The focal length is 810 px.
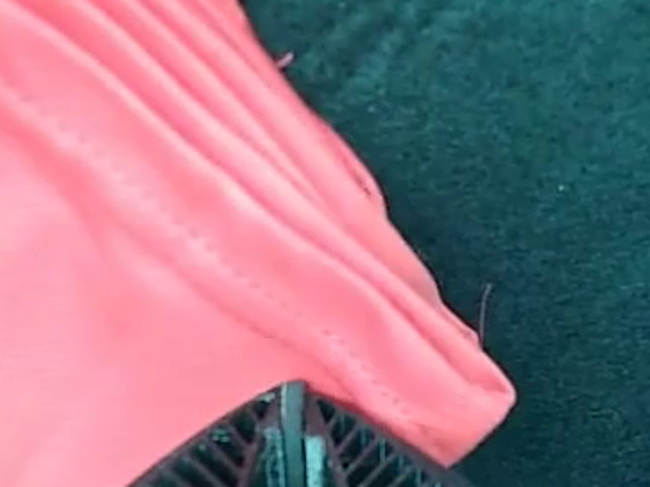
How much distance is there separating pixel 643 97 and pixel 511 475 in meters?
0.081

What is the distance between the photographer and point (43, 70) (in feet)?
0.423

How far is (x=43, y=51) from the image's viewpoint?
128mm

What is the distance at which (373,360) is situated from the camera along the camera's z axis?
0.139 metres

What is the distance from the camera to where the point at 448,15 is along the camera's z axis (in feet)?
0.439

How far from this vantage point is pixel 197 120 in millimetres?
130

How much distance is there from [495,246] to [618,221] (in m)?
0.023

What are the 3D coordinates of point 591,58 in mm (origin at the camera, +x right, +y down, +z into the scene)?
(45, -31, 137)

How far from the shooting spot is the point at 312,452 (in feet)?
0.382

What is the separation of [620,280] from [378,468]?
0.070m

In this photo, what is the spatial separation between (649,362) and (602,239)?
0.096 feet

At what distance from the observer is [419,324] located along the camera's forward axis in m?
0.137

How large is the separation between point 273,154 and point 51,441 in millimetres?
70

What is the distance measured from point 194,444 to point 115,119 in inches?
2.05

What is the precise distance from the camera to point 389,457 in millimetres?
109

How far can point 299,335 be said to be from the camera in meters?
0.139

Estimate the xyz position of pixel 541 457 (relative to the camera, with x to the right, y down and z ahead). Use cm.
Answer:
(4.5, 4.5, 16.6)

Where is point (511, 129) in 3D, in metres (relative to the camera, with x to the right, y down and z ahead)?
(0.032, -0.020, 0.141)
